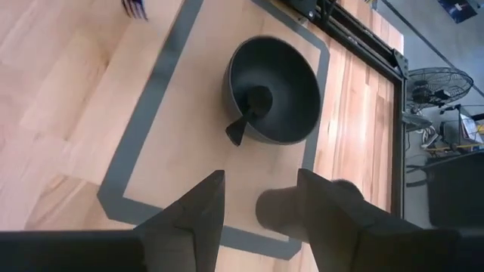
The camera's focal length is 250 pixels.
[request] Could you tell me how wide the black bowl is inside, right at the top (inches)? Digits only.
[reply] 6
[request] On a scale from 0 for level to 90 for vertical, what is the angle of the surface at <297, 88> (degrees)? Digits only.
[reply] 66
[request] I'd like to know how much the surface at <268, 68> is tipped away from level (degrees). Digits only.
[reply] 57
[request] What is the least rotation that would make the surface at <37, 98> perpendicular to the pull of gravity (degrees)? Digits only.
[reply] 0
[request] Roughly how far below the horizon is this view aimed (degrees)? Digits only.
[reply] 58
